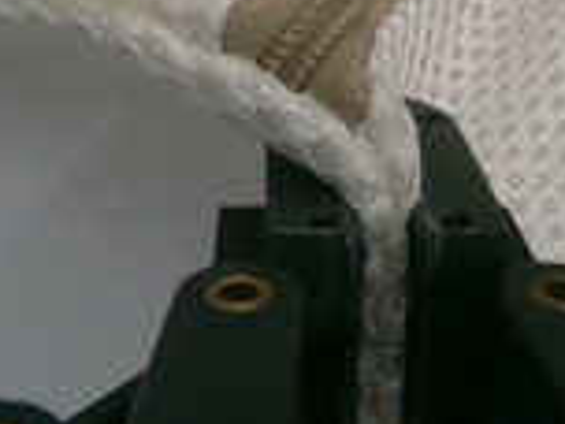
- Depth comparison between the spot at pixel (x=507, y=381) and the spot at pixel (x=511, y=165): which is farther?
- Checking the spot at pixel (x=507, y=381) against the spot at pixel (x=511, y=165), the farther from the camera turns out to be the spot at pixel (x=511, y=165).
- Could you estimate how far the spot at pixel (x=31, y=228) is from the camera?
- The estimated depth of the spot at pixel (x=31, y=228) from the camera is 169 mm.
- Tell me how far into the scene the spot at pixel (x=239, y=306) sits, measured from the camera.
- Looking through the camera, the spot at pixel (x=239, y=306) is about 71 mm away.
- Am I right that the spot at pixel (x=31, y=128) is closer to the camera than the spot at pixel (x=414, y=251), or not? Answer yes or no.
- no
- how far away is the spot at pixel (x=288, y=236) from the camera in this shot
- From the lens, the spot at pixel (x=288, y=236) is about 81 mm away.
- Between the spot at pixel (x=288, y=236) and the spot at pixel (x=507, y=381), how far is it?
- The spot at pixel (x=288, y=236) lies at a distance from the spot at pixel (x=507, y=381) of about 24 mm.
